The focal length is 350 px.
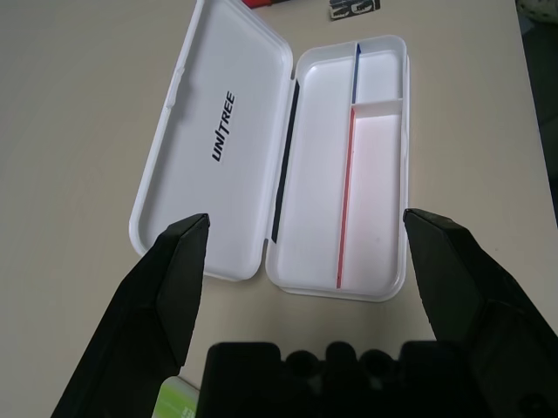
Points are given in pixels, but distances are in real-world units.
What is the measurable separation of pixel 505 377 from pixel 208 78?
219mm

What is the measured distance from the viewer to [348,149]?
0.25 m

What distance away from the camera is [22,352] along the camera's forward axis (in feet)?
0.88

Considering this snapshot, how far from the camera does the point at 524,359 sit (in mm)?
67

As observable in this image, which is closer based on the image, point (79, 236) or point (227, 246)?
point (227, 246)

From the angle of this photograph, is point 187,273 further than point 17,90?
No

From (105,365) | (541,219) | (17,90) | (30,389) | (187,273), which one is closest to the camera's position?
(105,365)

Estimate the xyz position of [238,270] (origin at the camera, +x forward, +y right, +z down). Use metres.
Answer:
(0.226, -0.026, 0.040)

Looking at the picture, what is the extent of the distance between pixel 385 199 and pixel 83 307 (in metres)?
0.24

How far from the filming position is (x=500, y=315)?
0.239 ft

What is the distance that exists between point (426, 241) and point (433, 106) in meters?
0.17

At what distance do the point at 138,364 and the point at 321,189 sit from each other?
0.610 feet

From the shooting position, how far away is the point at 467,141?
225mm

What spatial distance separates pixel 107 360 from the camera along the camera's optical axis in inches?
2.64

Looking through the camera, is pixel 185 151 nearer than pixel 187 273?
No

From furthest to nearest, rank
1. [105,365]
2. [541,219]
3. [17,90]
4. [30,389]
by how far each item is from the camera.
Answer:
[17,90], [30,389], [541,219], [105,365]

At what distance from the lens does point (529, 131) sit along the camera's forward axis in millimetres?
213

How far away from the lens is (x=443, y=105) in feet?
0.79

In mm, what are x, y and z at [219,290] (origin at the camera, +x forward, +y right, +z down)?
(241, -41, 57)

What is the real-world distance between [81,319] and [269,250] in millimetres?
158

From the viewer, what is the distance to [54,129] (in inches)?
14.36

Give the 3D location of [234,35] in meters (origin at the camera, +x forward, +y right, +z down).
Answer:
(0.249, -0.032, -0.127)

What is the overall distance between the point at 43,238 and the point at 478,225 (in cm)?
34.6
